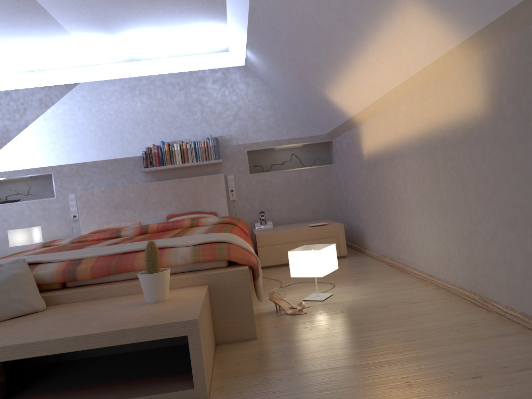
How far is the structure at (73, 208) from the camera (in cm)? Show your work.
Endpoints: (71, 194), (75, 219)
True size ≈ 28.9 cm
Apparent size = √((75 − 71)² + (219 − 194)²) = 25 px
Focal length ≈ 460 px
Depth = focal length × true size / apparent size = 460 × 28.9 / 25 = 531.8 cm
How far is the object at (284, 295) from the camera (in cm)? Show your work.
Endpoints: (270, 292), (310, 306)
True size ≈ 26.0 cm
Apparent size = √((310 − 270)² + (306 − 292)²) = 42 px
Depth = focal length × true size / apparent size = 460 × 26.0 / 42 = 284.8 cm
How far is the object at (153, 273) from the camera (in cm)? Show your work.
Endpoints: (153, 240), (153, 303)
True size ≈ 28.1 cm
Apparent size = 303 − 240 = 63 px
Depth = focal length × true size / apparent size = 460 × 28.1 / 63 = 205.2 cm
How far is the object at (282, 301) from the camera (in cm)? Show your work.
Endpoints: (269, 298), (306, 312)
True size ≈ 23.7 cm
Apparent size = √((306 − 269)² + (312 − 298)²) = 40 px
Depth = focal length × true size / apparent size = 460 × 23.7 / 40 = 272.6 cm
